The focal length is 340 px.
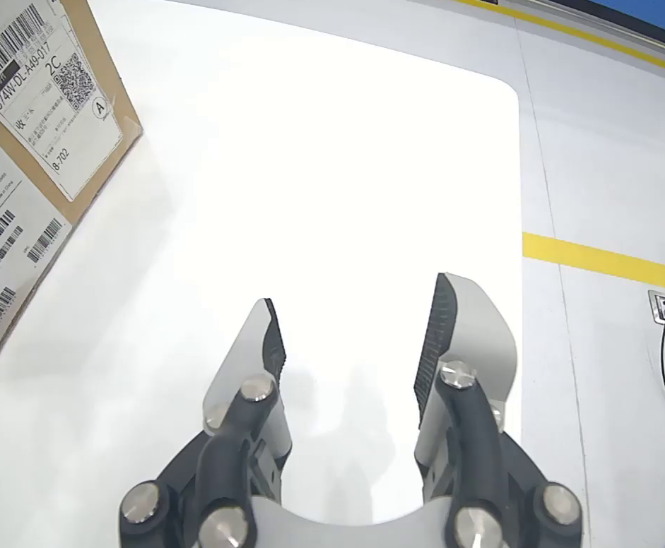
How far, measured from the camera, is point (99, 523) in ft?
0.633

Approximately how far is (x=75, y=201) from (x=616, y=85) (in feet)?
7.634

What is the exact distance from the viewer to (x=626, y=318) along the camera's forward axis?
0.926 meters

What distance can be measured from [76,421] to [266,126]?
0.269 metres

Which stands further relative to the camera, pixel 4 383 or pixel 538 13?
pixel 538 13

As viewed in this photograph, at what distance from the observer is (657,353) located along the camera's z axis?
0.881 m

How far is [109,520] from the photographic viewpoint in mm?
195

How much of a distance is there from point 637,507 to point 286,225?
1.019m

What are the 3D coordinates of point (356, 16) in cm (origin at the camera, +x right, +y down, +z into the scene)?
(11.0, -121.2, 159.4)

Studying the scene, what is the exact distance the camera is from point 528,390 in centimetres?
79.5

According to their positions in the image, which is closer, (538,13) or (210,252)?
(210,252)

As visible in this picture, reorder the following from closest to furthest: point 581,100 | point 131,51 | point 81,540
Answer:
point 81,540 → point 131,51 → point 581,100

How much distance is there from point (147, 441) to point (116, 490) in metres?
0.030

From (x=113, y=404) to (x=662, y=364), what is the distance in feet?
4.261

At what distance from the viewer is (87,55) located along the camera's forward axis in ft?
0.810

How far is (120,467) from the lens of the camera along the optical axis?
0.676ft

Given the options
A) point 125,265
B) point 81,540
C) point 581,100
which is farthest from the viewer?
point 581,100

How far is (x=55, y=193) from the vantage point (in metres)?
0.250

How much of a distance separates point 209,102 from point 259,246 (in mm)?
170

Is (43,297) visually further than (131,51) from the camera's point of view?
No

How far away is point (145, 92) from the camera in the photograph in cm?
34.2

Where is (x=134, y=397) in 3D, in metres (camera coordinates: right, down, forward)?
(-0.123, 0.079, 0.223)

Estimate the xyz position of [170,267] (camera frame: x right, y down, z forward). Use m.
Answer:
(-0.117, -0.002, 0.262)
